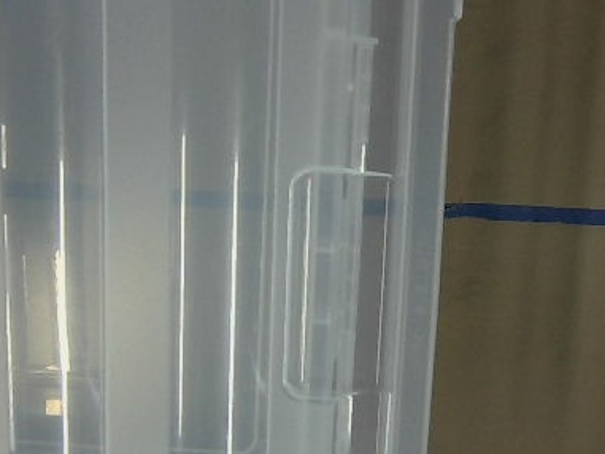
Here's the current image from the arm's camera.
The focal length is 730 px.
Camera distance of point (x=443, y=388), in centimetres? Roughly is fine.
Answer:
Roughly 46 centimetres.
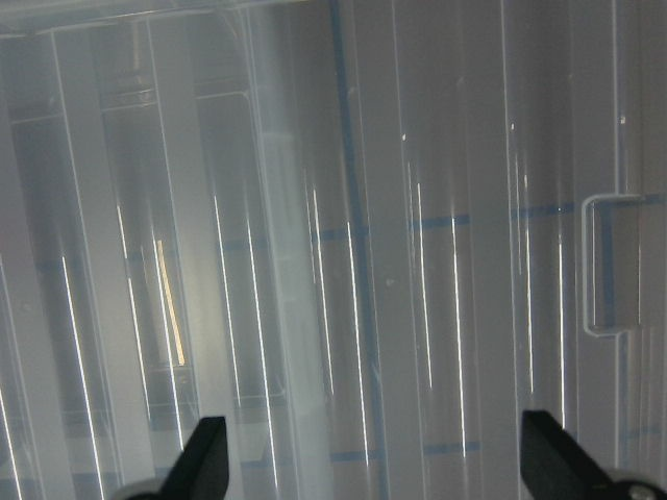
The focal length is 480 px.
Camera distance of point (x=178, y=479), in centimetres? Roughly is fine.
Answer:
Roughly 11 centimetres.
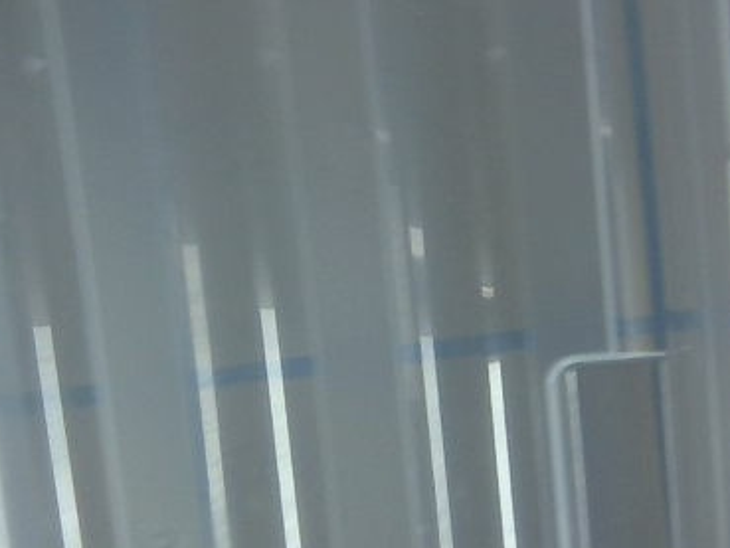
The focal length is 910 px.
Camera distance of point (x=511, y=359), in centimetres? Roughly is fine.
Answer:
Roughly 45 centimetres.
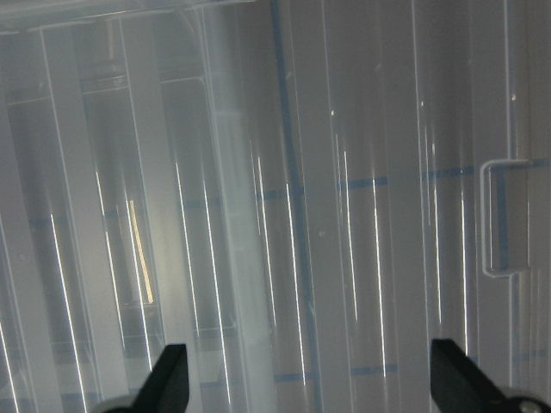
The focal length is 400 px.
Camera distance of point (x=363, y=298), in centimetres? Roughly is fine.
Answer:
Roughly 49 centimetres.
